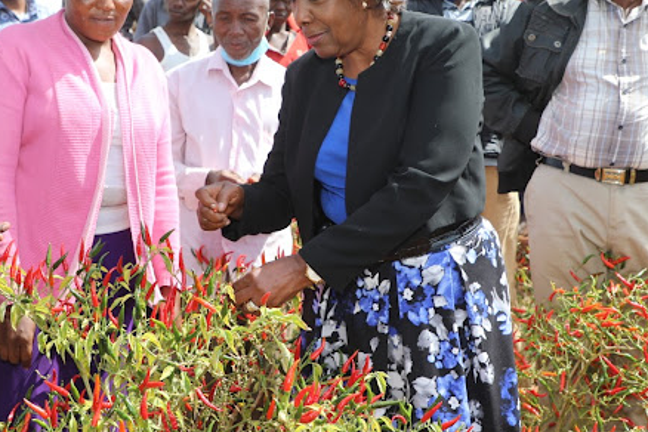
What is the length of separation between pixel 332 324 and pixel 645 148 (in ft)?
6.99

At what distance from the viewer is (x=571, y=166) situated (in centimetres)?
427

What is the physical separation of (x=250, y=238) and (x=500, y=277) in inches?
57.0

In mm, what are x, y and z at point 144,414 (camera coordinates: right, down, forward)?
(-366, 404, 1810)

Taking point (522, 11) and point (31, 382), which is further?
point (522, 11)

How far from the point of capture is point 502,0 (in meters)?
5.97

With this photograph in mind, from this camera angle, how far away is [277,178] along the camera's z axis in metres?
2.97

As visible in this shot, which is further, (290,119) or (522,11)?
(522,11)

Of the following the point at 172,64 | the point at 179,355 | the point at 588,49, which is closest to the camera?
the point at 179,355

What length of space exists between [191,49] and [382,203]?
14.7ft

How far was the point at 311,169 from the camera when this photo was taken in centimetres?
275

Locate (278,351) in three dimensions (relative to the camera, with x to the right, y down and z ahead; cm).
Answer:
(-11, 33, 221)

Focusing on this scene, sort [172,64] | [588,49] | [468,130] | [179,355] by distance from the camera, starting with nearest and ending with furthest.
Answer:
[179,355] → [468,130] → [588,49] → [172,64]

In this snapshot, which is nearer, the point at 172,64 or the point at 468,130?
the point at 468,130

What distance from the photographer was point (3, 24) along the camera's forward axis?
230 inches

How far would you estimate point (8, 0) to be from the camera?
21.0 ft

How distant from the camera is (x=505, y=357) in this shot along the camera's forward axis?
9.05 feet

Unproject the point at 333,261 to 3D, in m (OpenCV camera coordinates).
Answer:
(0.03, 0.13, 2.51)

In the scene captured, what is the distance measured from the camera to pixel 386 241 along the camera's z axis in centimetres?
253

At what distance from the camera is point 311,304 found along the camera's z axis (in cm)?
287

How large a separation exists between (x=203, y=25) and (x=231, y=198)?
24.2 feet

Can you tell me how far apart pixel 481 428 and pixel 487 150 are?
9.63 ft

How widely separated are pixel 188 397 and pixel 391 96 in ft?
3.54
